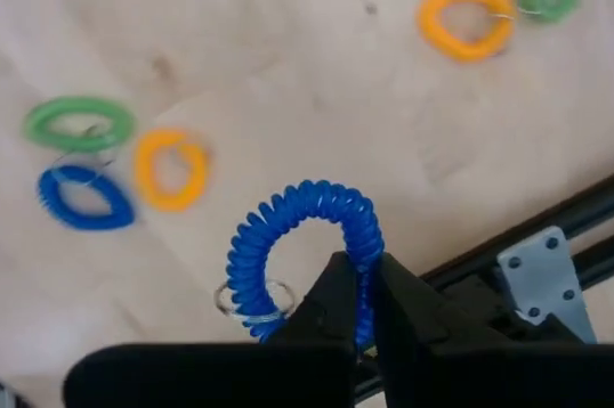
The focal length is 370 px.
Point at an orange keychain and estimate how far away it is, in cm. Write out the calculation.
Position in the image: (468, 52)
Endpoints: (421, 29), (512, 29)
Size in pixels = 512 − 421 = 91 px
Actual size ≈ 5.9 cm
Distance from the camera = focal length × actual size / size in pixels = 370 × 5.9 / 91 = 24.0 cm
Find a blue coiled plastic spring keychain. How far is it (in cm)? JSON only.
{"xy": [324, 201], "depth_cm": 9.9}
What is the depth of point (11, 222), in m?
0.246
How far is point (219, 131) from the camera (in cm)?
23.8
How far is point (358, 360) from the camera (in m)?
0.297
